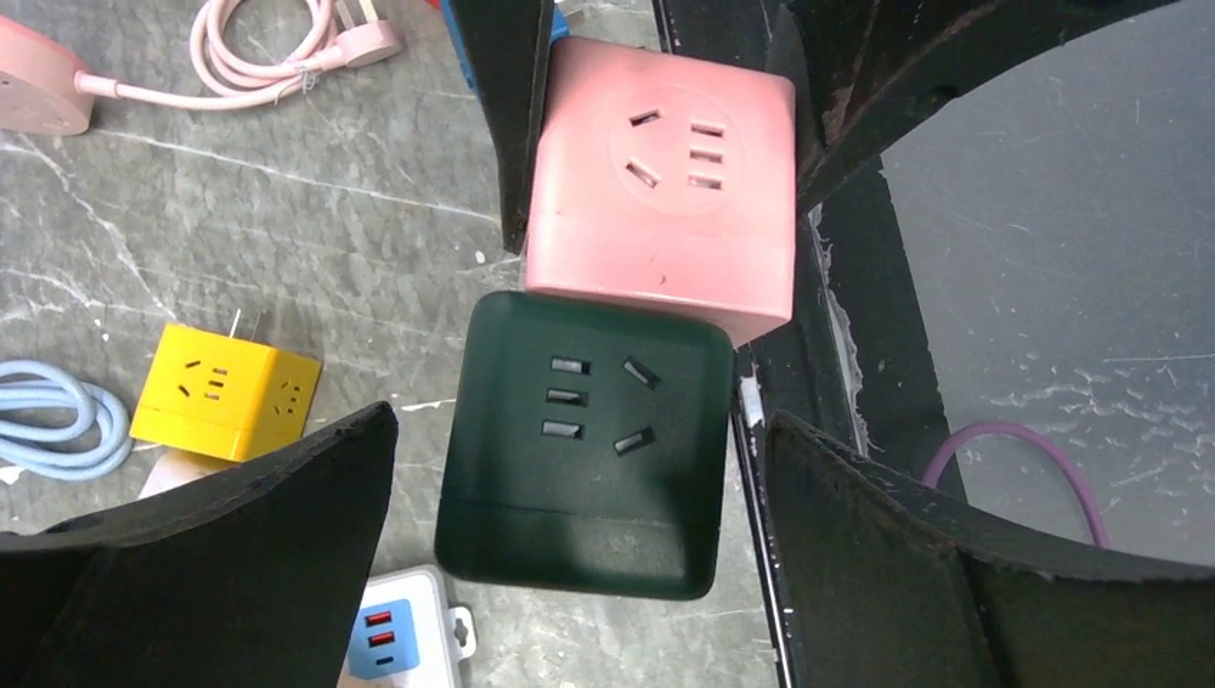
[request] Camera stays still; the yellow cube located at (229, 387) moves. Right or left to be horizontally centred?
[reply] Right.
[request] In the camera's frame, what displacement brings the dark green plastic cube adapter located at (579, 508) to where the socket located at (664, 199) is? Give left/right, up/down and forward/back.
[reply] Right: 17mm, up: 62mm, forward: 14mm.
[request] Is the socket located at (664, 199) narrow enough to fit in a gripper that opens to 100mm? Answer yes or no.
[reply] Yes.
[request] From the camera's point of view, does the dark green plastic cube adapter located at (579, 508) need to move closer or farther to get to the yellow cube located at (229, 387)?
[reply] Farther.
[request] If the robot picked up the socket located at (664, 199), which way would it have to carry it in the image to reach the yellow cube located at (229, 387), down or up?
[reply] Down.
